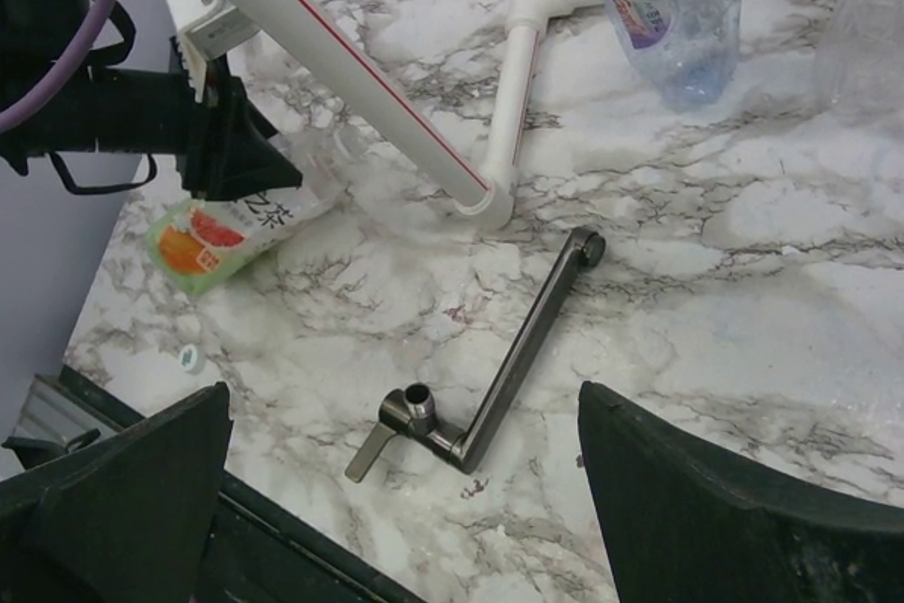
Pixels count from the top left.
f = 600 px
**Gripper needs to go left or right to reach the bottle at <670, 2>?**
right

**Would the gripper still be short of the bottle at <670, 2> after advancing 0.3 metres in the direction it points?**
no

